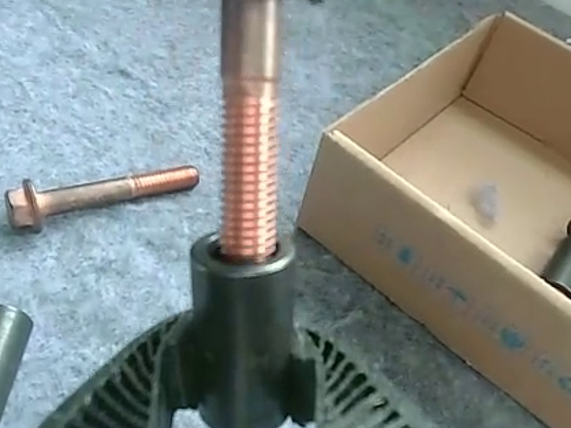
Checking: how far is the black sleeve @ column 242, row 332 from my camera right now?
4.0 inches

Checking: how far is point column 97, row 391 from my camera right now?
3.7 inches

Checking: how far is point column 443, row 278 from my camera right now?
8.4 inches

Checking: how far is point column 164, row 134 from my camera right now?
11.0 inches

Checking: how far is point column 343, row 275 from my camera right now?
9.7 inches

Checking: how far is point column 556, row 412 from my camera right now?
8.3 inches

